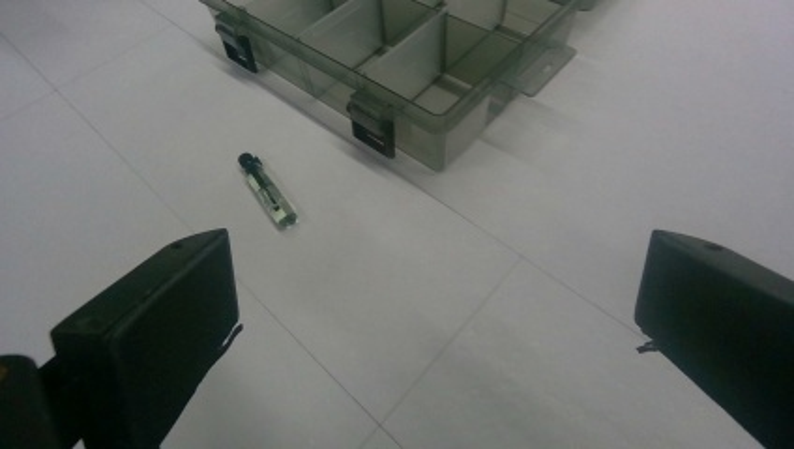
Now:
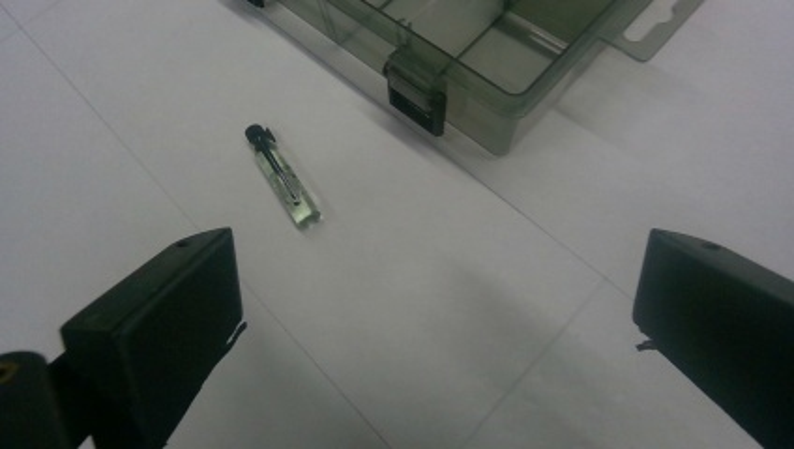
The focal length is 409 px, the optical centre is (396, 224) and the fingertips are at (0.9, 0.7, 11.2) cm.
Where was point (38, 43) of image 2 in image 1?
[69, 101]
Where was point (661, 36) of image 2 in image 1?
[542, 79]
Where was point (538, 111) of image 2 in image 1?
[463, 135]
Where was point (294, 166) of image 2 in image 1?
[276, 183]
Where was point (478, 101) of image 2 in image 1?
[416, 125]
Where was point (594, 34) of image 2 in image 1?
[497, 79]
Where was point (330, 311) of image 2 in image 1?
[302, 291]
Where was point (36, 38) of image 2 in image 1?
[68, 97]
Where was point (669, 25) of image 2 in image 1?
[548, 73]
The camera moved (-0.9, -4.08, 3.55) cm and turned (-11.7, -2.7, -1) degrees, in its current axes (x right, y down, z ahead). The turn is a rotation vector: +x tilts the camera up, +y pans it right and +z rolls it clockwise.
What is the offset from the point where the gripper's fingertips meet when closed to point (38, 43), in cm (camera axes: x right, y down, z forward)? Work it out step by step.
Match in image 1: (69, 101)
Lens distortion: small
With the camera's turn undone = (69, 101) rotated by (11.7, 2.7, 1) degrees = (76, 3)
Parallax in y = 3 - 43 = -40 px
Pixels from centre = 3 - 224 = -221 px
Depth = (focal length · move down - pixels from centre · move ahead) / parallax = (409 · (-4.08) - (-221) · 3.55) / (-40) = (-1668.72 - (-784.55)) / (-40) = -884.17 / (-40) = 22.1 cm
Right of the camera ≈ -19.5 cm
Down from the camera ≈ -9.8 cm
From the fingertips = (right, down, depth) - fingertips = (-19.5, -9.8, 22.1) - (0.9, 0.7, 11.2) = (-20.4, -10.5, 10.9) cm
Is that point where the fingertips would close? no
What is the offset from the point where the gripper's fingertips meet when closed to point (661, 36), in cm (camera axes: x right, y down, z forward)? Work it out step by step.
Match in image 1: (542, 79)
Lens distortion: small
With the camera's turn undone = (542, 79) rotated by (11.7, 2.7, 1) degrees = (584, -25)
Parallax in x = 584 - 661 = -77 px
Pixels from centre = 584 - 396 = 188 px
Depth = (focal length · move right - pixels from centre · move ahead) / parallax = (409 · (-0.9) - 188 · 3.55) / (-77) = (-368.1 - 667.4) / (-77) = -1035.5 / (-77) = 13.4 cm
Right of the camera ≈ 8.8 cm
Down from the camera ≈ -6.3 cm
From the fingertips = (right, down, depth) - fingertips = (8.8, -6.3, 13.4) - (0.9, 0.7, 11.2) = (7.9, -7.0, 2.2) cm
Is that point where the fingertips would close? no
